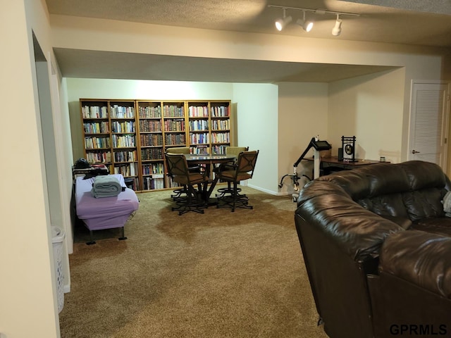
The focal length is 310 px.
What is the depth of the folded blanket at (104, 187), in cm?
358.4
